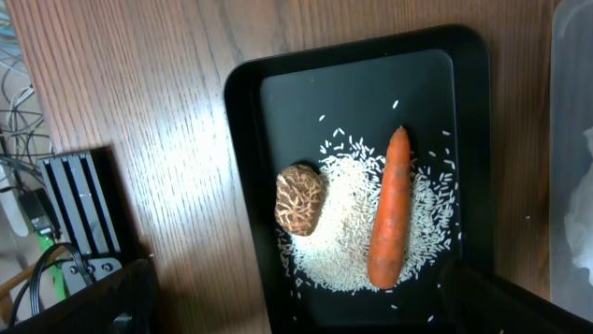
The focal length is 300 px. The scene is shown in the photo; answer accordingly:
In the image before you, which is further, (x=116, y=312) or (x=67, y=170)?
(x=67, y=170)

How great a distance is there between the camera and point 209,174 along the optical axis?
0.290m

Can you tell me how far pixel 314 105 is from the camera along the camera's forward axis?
0.257 m

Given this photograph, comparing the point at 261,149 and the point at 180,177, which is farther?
the point at 180,177

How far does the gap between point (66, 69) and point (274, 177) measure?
221mm

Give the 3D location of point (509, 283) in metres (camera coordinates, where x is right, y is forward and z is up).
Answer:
(0.051, 0.072, -0.028)

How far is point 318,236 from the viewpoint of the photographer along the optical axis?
282 mm

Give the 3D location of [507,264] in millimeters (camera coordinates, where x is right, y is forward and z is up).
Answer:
(189, 268, -87)

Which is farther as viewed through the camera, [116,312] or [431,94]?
[431,94]

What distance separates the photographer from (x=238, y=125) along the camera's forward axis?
0.248 metres

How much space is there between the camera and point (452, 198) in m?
0.259

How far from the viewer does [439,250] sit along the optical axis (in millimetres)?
272

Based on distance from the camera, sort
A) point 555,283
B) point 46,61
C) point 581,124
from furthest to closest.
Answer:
point 46,61 > point 555,283 > point 581,124

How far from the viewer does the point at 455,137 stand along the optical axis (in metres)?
0.247

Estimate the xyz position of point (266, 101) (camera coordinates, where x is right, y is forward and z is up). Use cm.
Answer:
(-2.6, 26.3, 5.7)

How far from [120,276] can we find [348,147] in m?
0.209

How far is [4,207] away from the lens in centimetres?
114.0

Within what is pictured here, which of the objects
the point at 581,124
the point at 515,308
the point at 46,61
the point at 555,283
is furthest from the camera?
the point at 46,61

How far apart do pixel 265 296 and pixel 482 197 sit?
0.197 metres

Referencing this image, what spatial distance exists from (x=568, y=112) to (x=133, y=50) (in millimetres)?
365

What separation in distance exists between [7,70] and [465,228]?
4.637ft

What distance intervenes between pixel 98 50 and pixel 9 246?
1.369 meters

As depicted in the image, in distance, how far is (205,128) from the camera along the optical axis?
11.00 inches
